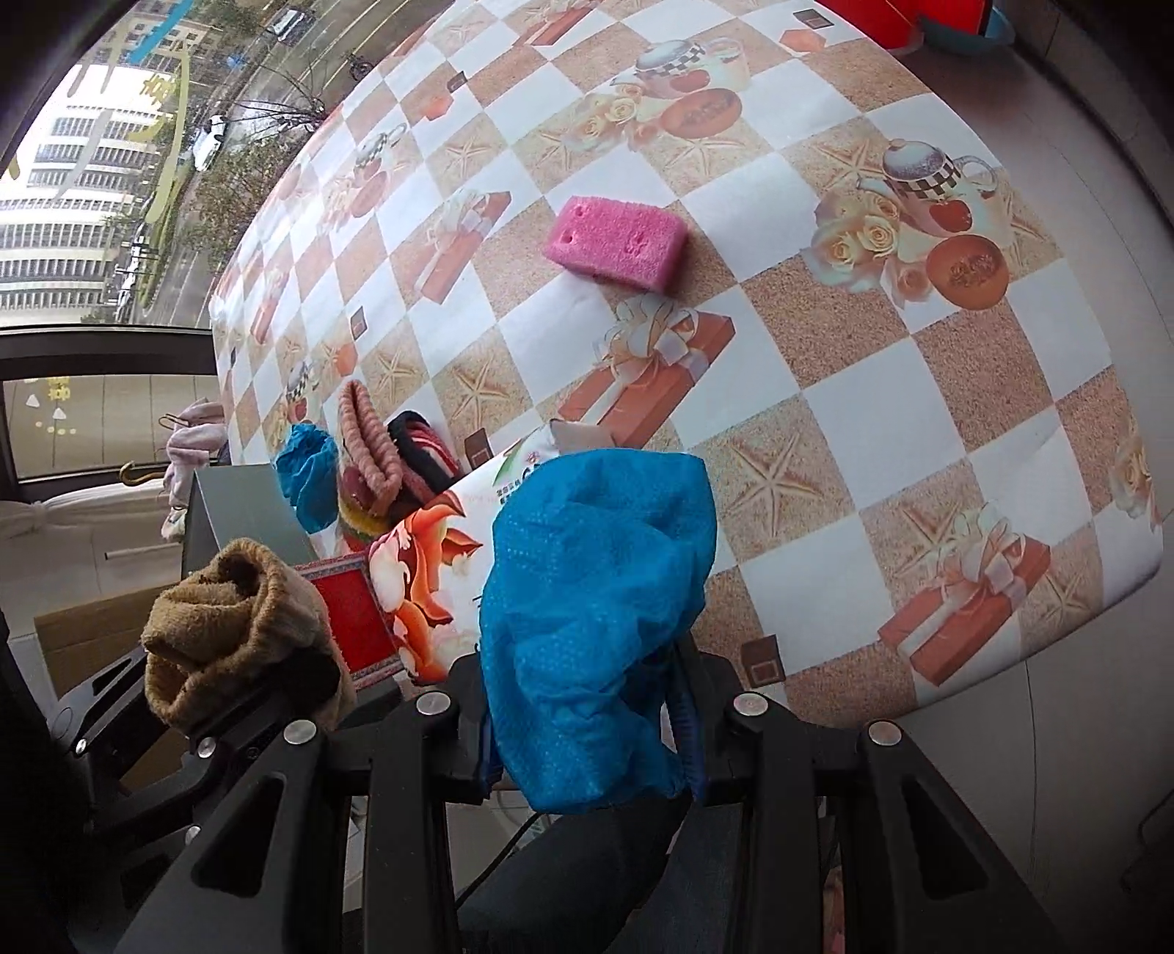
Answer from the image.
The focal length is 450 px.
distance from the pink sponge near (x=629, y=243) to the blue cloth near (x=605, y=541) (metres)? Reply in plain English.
Around 0.179 m.
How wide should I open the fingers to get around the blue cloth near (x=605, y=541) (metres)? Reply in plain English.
About 0.036 m, judging by the image.
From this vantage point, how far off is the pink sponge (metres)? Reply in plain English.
Roughly 0.201 m.
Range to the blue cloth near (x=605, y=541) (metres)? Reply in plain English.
Its depth is about 0.088 m.
